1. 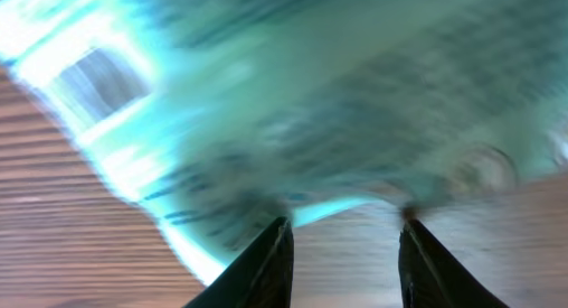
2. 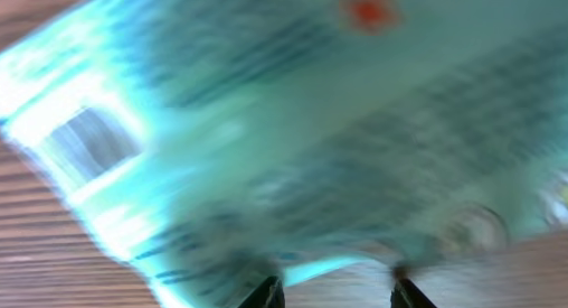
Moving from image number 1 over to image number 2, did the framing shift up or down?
Up
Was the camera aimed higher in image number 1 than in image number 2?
No
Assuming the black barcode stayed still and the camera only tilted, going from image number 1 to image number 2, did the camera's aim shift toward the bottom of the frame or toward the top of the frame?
Toward the top of the frame
